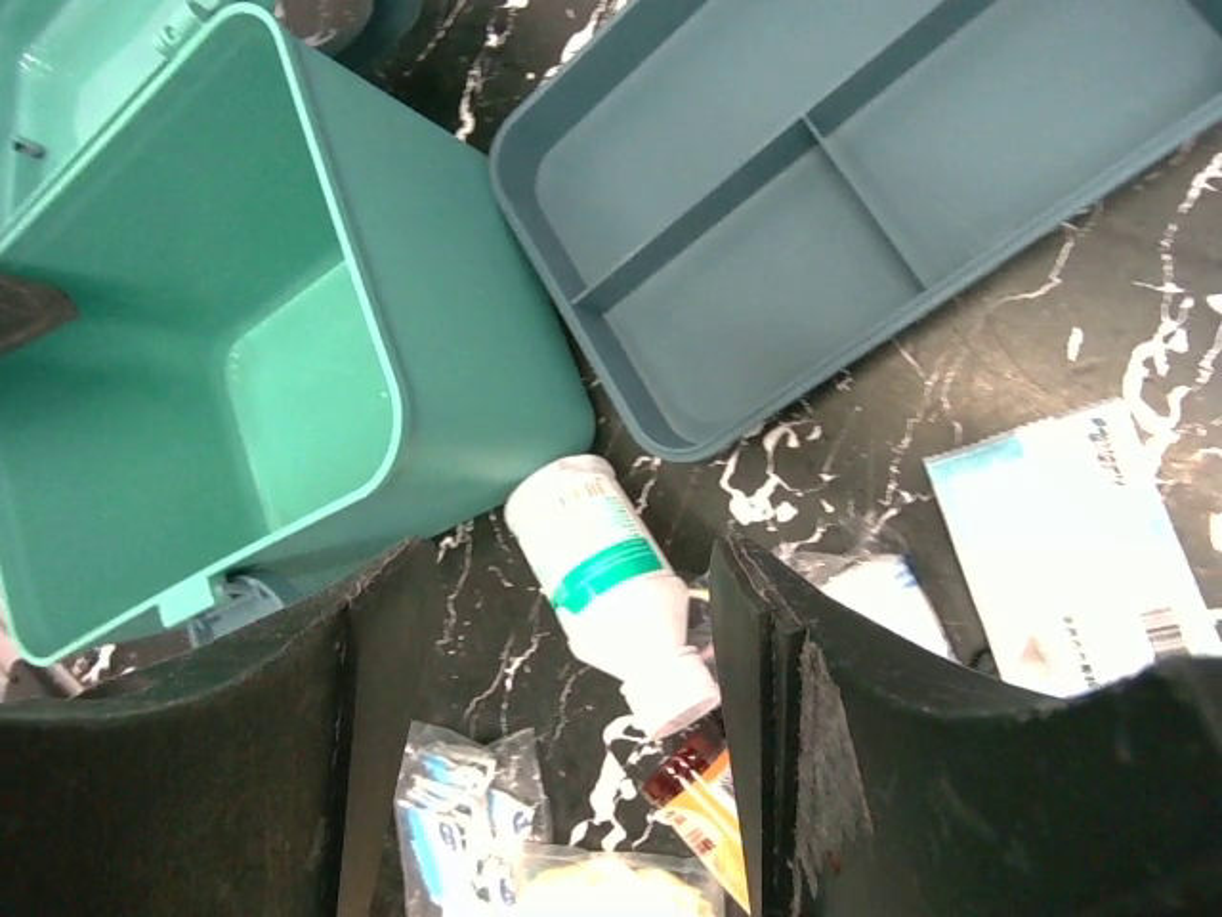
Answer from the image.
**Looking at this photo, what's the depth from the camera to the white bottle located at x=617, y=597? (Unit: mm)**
Maybe 251 millimeters.

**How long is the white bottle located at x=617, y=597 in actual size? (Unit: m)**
I make the white bottle located at x=617, y=597 about 0.101 meters.

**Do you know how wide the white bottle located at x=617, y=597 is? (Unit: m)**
Maybe 0.042 meters.

